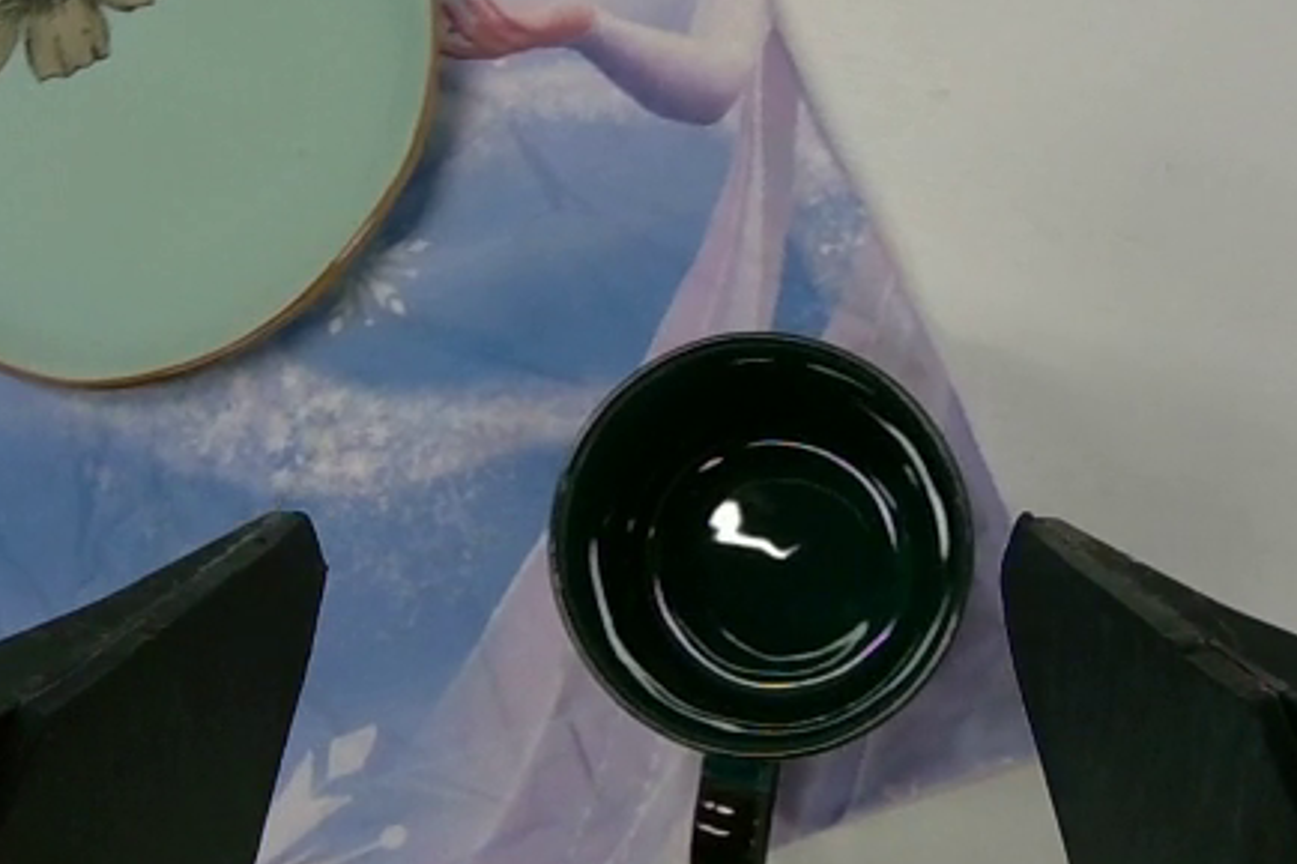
(1) Once the photo is flipped top to bottom, which side of the frame holds the plate located at (147, 70), right or left?
Solution: Left
(2) Which vertical line of a 3x3 composition grid lies farther from the plate located at (147, 70): right or left?
Solution: Right
